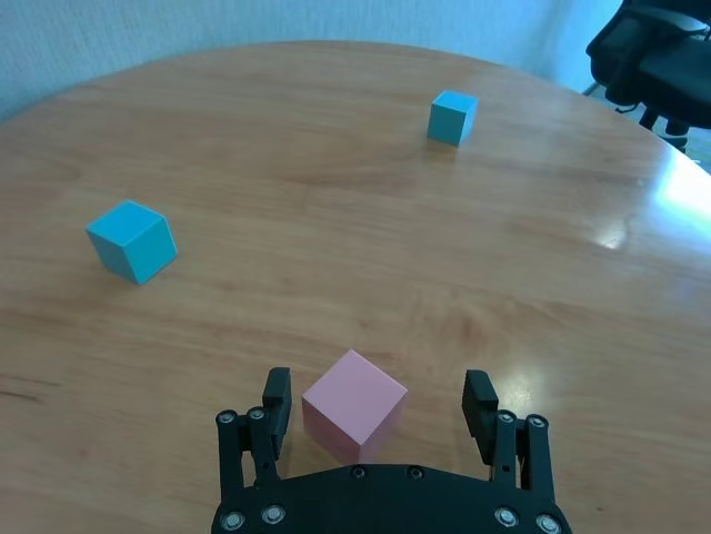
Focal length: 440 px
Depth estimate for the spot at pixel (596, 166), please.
35.0 cm.
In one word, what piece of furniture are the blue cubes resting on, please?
Table
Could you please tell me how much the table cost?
I can't tell from a photo.
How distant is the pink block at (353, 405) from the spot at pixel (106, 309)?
15.2 cm.
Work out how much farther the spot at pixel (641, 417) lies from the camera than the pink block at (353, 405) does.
3.5 cm.
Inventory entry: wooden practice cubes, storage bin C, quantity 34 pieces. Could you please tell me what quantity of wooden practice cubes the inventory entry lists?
The entry lists 34 pieces.
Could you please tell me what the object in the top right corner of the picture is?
It is a dark office chair, only partly in view.
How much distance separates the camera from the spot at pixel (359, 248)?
27.3 cm.
